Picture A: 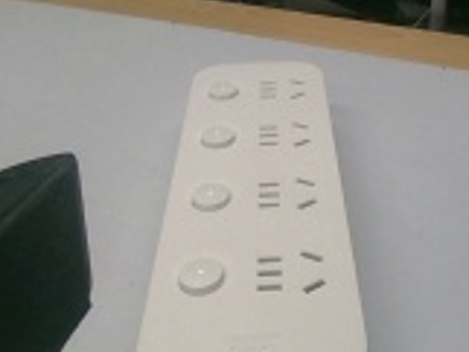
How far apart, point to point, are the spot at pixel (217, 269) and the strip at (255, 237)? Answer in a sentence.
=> As the crow flies, the spot at pixel (217, 269) to the strip at (255, 237) is 0.022 meters.
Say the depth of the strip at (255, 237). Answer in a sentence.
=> The z-distance from the camera to the strip at (255, 237) is 0.228 meters.
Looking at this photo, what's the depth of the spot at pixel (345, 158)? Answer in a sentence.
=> The spot at pixel (345, 158) lies at roughly 0.317 meters from the camera.
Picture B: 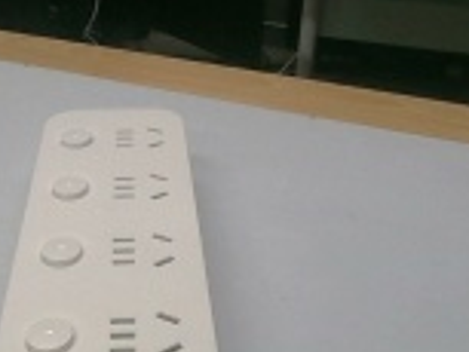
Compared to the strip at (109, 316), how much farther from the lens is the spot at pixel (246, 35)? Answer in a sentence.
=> The depth of the spot at pixel (246, 35) exceeds that of the strip at (109, 316) by 1.973 meters.
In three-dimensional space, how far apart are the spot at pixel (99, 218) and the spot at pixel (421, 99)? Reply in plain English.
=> Straight-line distance, the spot at pixel (99, 218) to the spot at pixel (421, 99): 0.304 meters.
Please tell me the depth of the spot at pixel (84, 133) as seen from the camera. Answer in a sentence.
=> The estimated depth of the spot at pixel (84, 133) from the camera is 0.313 meters.
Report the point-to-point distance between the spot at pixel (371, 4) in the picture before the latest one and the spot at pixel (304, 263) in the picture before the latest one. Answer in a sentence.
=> In the real scene, the spot at pixel (371, 4) in the picture before the latest one and the spot at pixel (304, 263) in the picture before the latest one are separated by 2.059 meters, point to point.
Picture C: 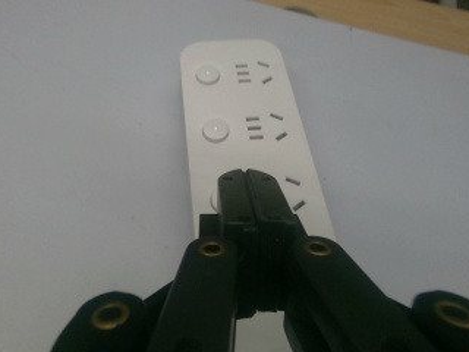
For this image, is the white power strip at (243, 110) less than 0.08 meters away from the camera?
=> Nope
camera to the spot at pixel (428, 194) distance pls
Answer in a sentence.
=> Looking through the camera, the spot at pixel (428, 194) is about 0.215 meters away.
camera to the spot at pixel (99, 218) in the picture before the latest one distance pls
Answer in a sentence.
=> The camera's distance to the spot at pixel (99, 218) in the picture before the latest one comes out to 0.255 meters.
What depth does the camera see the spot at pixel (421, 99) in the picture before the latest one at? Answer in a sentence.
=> The distance between the lens and the spot at pixel (421, 99) in the picture before the latest one is 0.487 meters.
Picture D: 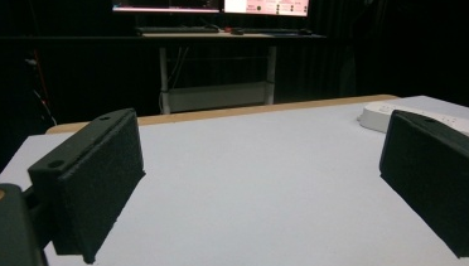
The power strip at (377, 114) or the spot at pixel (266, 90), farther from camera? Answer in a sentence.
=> Seen from the camera, of the power strip at (377, 114) and the spot at pixel (266, 90) the further one is the spot at pixel (266, 90).
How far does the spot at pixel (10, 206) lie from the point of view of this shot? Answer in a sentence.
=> The camera depth at the spot at pixel (10, 206) is 0.057 meters.
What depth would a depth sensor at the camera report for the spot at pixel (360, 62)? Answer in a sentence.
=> The estimated depth of the spot at pixel (360, 62) from the camera is 1.510 meters.
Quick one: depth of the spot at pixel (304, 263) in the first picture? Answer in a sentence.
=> Measured from the camera, the spot at pixel (304, 263) in the first picture is 0.214 meters away.
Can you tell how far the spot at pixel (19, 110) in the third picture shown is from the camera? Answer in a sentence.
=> The range from the camera to the spot at pixel (19, 110) in the third picture shown is 0.214 meters.
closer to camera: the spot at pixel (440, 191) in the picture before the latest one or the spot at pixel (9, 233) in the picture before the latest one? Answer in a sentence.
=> In the depth comparison of the spot at pixel (440, 191) in the picture before the latest one and the spot at pixel (9, 233) in the picture before the latest one, the closer one is the spot at pixel (9, 233) in the picture before the latest one.
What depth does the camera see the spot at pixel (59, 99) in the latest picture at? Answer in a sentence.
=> The spot at pixel (59, 99) in the latest picture sits 1.870 meters from the camera.
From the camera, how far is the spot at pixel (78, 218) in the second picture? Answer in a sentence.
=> The spot at pixel (78, 218) in the second picture sits 0.254 meters from the camera.
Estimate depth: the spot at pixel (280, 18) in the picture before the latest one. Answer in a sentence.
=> Seen from the camera, the spot at pixel (280, 18) in the picture before the latest one lies at a depth of 0.289 meters.
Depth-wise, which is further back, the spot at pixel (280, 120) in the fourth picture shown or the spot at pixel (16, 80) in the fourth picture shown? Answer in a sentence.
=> Of the spot at pixel (280, 120) in the fourth picture shown and the spot at pixel (16, 80) in the fourth picture shown, the one with the larger depth is the spot at pixel (16, 80) in the fourth picture shown.
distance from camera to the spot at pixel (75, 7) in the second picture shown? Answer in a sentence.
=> The spot at pixel (75, 7) in the second picture shown has a depth from the camera of 2.061 meters.
